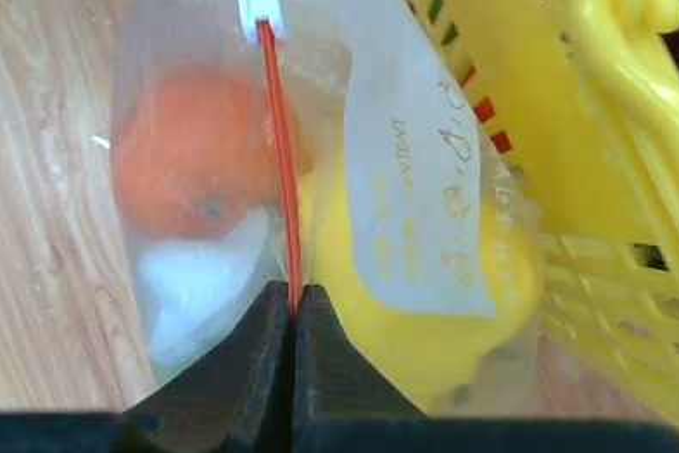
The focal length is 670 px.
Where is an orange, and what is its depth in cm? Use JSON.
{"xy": [194, 147], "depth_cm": 19.7}
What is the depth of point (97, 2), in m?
0.365
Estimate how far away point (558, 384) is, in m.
0.360
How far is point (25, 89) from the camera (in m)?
0.359
